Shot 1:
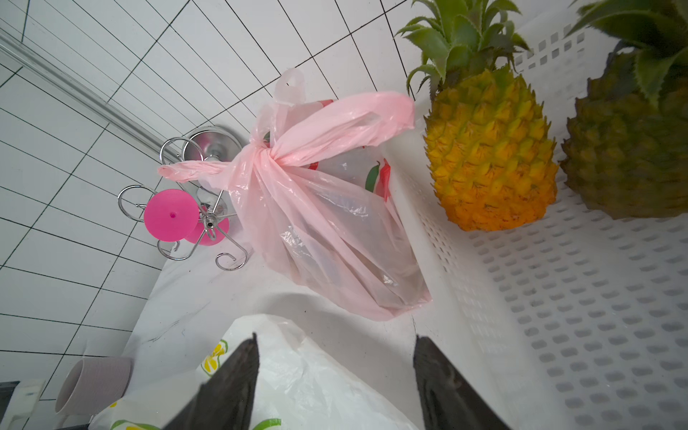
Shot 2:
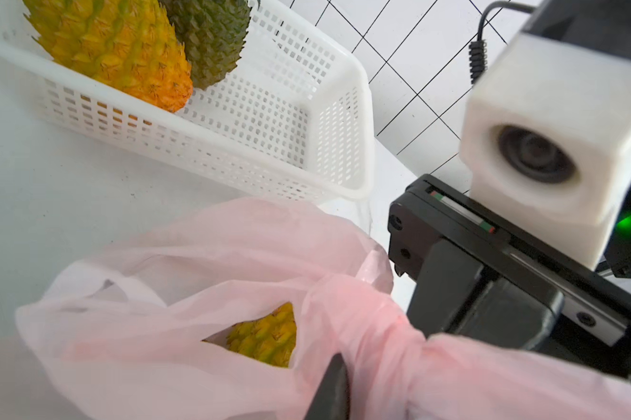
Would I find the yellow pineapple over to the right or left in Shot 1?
right
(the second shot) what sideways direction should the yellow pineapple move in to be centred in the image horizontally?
right
